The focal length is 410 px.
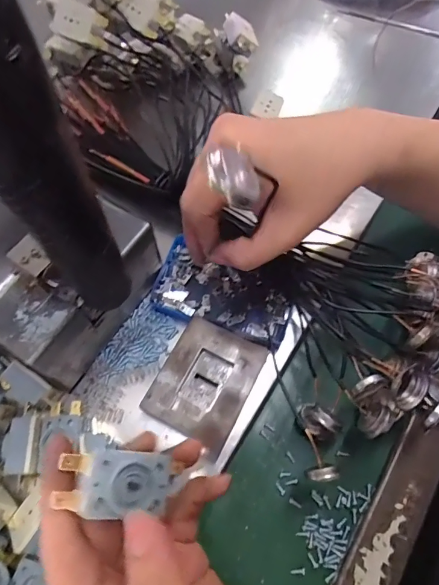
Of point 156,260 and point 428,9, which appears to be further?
point 428,9

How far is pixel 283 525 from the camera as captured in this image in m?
0.293

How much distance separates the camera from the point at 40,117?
136mm

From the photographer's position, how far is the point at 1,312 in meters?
0.257

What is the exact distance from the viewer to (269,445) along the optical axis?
316mm

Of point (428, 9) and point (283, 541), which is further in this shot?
point (428, 9)

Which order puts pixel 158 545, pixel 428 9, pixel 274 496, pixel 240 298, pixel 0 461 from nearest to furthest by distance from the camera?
pixel 158 545 < pixel 0 461 < pixel 274 496 < pixel 240 298 < pixel 428 9

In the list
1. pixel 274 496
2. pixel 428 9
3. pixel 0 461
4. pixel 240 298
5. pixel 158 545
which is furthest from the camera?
pixel 428 9

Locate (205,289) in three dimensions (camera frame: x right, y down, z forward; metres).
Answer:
(-0.011, -0.002, 0.343)

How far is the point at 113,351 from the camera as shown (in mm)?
324

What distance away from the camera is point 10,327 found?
0.253 m

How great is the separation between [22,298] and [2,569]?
162mm

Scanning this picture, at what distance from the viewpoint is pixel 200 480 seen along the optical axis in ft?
0.666

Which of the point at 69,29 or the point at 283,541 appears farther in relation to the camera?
the point at 69,29

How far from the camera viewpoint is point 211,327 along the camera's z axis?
30.8cm

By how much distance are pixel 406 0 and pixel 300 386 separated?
0.515 meters

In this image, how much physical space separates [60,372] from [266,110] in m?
0.307

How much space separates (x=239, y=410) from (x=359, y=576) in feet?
0.455

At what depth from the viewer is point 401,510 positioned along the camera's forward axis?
0.295 meters

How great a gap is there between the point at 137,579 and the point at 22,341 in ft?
0.496

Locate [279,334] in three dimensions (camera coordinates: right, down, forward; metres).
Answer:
(0.048, 0.034, 0.328)

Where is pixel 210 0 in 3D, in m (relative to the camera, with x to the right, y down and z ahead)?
(-0.014, -0.456, 0.634)

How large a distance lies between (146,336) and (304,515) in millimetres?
178
